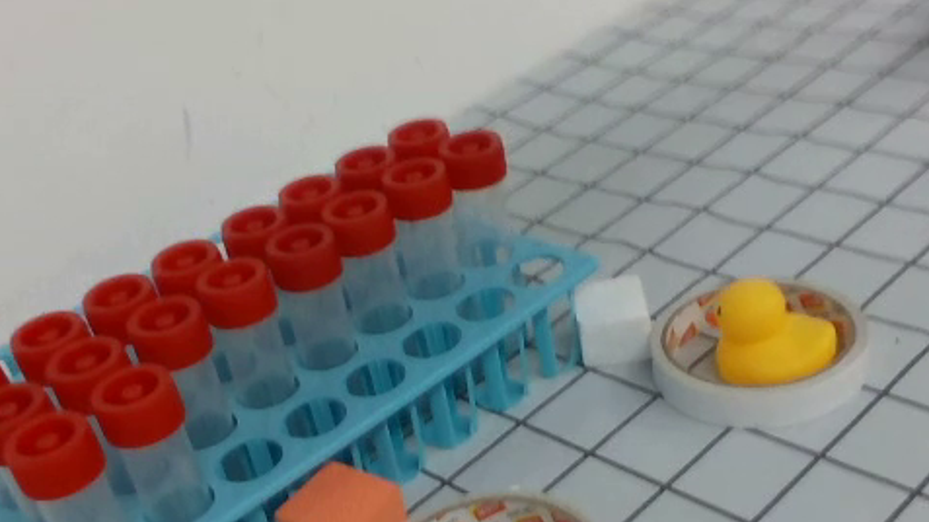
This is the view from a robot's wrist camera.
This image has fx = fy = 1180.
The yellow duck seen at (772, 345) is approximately 47 mm in width.
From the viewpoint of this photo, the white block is 543 mm away.
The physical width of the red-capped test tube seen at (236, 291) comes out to 24 mm.
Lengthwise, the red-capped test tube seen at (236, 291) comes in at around 59 mm.
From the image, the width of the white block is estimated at 31 mm.
